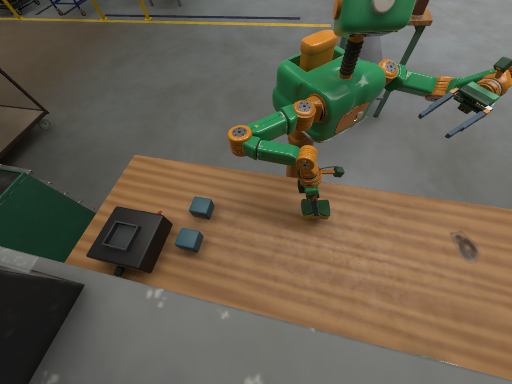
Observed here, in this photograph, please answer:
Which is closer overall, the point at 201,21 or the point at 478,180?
the point at 478,180

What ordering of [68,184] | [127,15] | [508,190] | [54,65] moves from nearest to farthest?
[508,190] < [68,184] < [54,65] < [127,15]

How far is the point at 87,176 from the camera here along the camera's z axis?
2.097 meters

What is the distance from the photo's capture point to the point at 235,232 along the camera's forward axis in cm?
79.0

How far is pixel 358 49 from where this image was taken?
0.596m

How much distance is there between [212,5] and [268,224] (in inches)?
195.31

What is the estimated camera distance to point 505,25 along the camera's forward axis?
116.18 inches

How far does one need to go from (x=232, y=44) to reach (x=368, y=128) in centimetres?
244.0

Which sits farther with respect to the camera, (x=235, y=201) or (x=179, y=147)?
(x=179, y=147)

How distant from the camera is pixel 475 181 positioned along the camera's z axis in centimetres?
177.3

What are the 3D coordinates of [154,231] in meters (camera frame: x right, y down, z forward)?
(-0.345, 0.134, 0.718)

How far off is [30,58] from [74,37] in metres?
0.780

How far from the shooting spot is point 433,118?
7.102 feet

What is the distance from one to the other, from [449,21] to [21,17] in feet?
25.890

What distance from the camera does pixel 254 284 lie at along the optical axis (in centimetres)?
69.4

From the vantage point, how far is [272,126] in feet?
2.048

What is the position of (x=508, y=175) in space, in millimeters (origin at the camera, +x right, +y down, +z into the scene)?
(2130, -139, 1780)

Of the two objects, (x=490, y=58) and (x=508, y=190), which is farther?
(x=490, y=58)

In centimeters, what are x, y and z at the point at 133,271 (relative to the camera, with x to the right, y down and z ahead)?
(-43.2, 28.0, 74.3)

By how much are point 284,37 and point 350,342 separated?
3928 millimetres

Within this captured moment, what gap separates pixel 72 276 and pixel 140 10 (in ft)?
18.772

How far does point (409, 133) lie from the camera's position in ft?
6.846

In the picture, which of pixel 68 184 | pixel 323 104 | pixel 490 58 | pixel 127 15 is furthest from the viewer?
pixel 127 15
